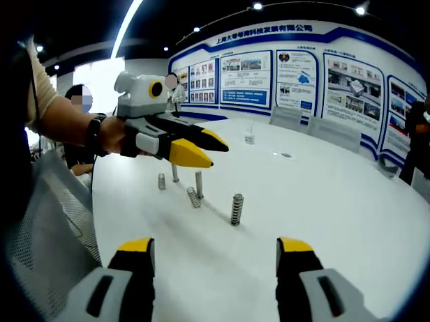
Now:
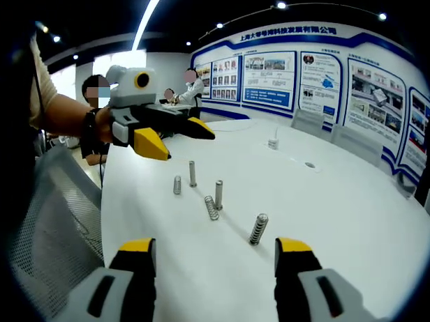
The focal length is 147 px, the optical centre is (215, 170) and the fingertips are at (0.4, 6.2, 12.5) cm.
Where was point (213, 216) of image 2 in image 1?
[196, 204]
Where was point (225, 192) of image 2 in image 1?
[204, 181]
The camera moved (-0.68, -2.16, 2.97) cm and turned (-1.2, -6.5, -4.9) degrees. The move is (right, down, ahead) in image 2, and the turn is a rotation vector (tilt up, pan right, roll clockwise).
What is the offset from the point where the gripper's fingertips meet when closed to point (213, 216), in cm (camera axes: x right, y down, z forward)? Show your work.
Match in image 1: (196, 204)
Lens distortion: small
With the camera's turn undone = (196, 204) rotated by (1.2, 6.5, 4.9) degrees = (210, 199)
Disparity in y = 199 − 216 = -17 px
Pixels from centre = 199 − 170 = 29 px
Depth = (focal length × move down − pixels from centre × move ahead) ÷ disparity = (147 × (-2.16) − 29 × 2.97) ÷ (-17) = (-317.52 − 86.13) ÷ (-17) = -403.65 ÷ (-17) = 23.7 cm
Right of the camera ≈ -0.3 cm
Down from the camera ≈ 7.6 cm
From the fingertips = (right, down, depth) − fingertips = (-0.3, 7.6, 23.7) − (0.4, 6.2, 12.5) = (-0.7, 1.4, 11.2) cm
If I closed now, would that point be between the fingertips? no
